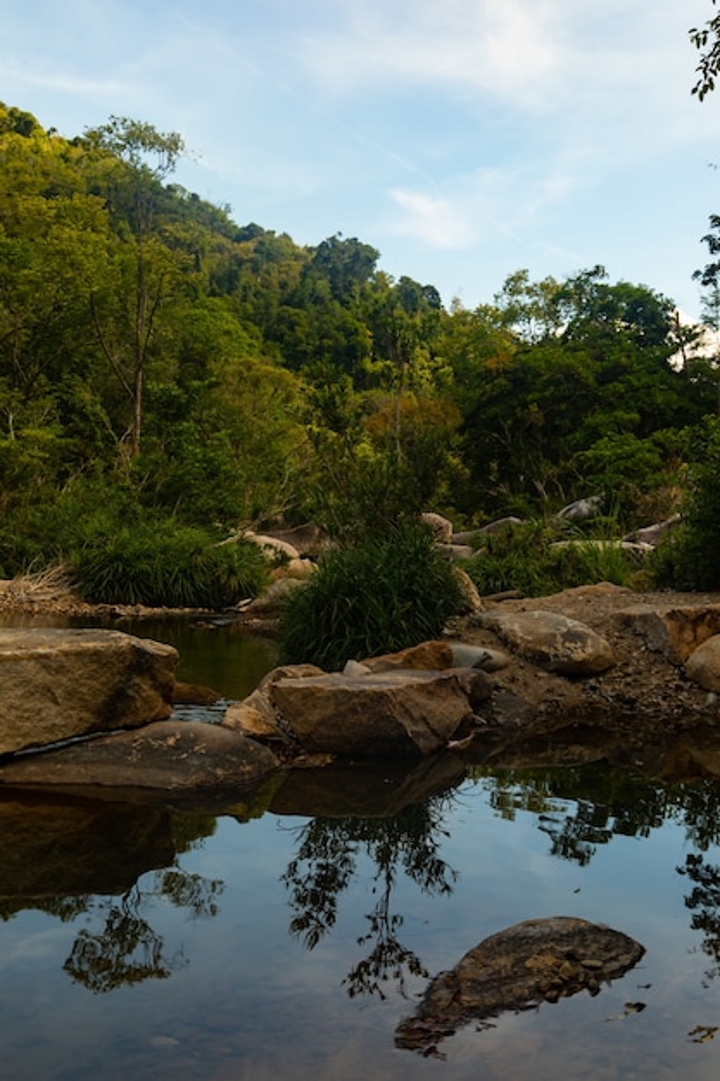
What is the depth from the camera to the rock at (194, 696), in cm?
739.1
